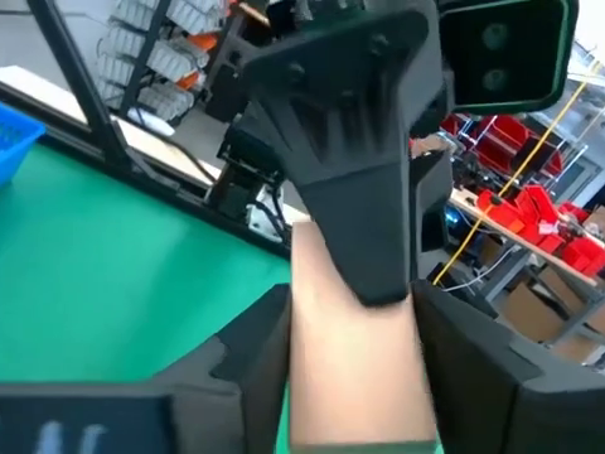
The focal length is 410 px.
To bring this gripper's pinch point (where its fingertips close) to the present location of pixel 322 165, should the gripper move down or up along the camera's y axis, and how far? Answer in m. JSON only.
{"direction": "up", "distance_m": 0.036}

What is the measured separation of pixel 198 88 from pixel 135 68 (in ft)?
2.710

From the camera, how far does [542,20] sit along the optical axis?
0.475ft

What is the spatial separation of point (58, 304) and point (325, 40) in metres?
0.287

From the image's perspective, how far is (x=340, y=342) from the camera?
9.4 centimetres

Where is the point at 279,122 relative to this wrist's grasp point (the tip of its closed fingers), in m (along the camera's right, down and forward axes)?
(-0.018, -0.050, 0.010)

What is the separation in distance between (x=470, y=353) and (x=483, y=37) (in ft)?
0.441

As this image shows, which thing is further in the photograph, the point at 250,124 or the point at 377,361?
the point at 250,124

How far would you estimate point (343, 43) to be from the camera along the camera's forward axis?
115 millimetres

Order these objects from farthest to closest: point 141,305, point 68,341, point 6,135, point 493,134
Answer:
1. point 493,134
2. point 6,135
3. point 141,305
4. point 68,341

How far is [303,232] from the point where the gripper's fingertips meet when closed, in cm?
2.2

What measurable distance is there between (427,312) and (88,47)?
3662 millimetres

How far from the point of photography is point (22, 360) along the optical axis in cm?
25.5

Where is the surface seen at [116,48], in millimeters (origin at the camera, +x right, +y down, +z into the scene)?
(-1035, -994, 2266)

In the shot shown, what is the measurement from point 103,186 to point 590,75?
447.6cm

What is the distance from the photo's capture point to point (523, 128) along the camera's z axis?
11.709ft

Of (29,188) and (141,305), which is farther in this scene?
(29,188)

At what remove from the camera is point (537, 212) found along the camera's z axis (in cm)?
228.6

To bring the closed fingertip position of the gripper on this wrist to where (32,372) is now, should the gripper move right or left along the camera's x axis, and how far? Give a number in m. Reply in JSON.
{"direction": "left", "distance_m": 0.180}

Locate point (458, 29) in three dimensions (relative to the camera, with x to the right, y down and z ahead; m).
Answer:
(0.061, -0.077, 0.157)

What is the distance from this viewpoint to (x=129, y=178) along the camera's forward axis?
0.476 meters

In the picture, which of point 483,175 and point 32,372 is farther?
point 483,175

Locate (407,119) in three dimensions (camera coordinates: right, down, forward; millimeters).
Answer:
(30, -31, 117)

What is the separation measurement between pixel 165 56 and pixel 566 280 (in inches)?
123.96

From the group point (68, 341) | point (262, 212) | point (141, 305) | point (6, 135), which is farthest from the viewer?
point (262, 212)

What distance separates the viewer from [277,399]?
0.272 feet

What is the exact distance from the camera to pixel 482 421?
0.068 meters
